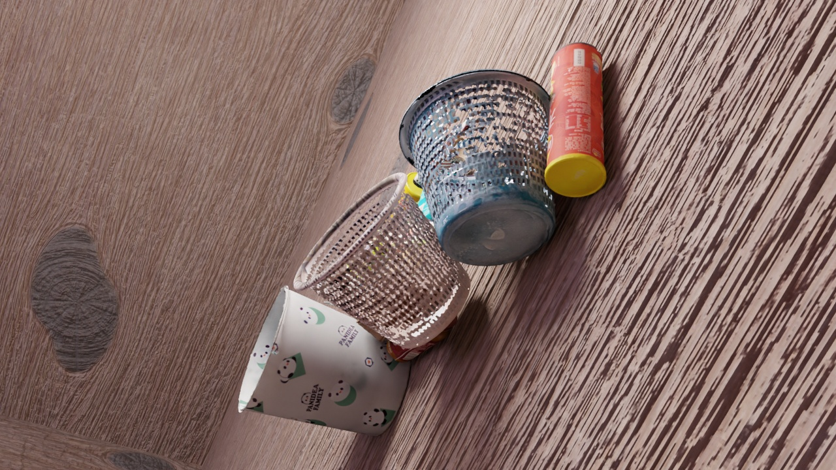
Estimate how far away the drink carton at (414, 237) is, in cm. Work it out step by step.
Edges: (379, 234), (438, 241)
True span across the line of sight: about 11.7 cm
Span in the image = sqrt((438 - 379)^2 + (241 - 234)^2) = 59 px
Focal length: about 600 px
Distance = focal length * true span / span in the image = 600 * 11.7 / 59 = 119.0 cm
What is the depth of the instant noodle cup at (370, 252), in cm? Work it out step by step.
Edges: (379, 238), (365, 271)
True span across the line of sight: about 8.4 cm
Span in the image = sqrt((379 - 365)^2 + (271 - 238)^2) = 36 px
Distance = focal length * true span / span in the image = 600 * 8.4 / 36 = 140.0 cm
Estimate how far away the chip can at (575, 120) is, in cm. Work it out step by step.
Edges: (576, 43), (575, 197)
True span across the line of sight: about 19.9 cm
Span in the image = sqrt((576 - 575)^2 + (197 - 43)^2) = 154 px
Distance = focal length * true span / span in the image = 600 * 19.9 / 154 = 77.5 cm
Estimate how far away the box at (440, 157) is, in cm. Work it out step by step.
Edges: (410, 149), (472, 149)
True span across the line of sight: about 12.4 cm
Span in the image = 472 - 410 = 62 px
Distance = focal length * true span / span in the image = 600 * 12.4 / 62 = 120.0 cm
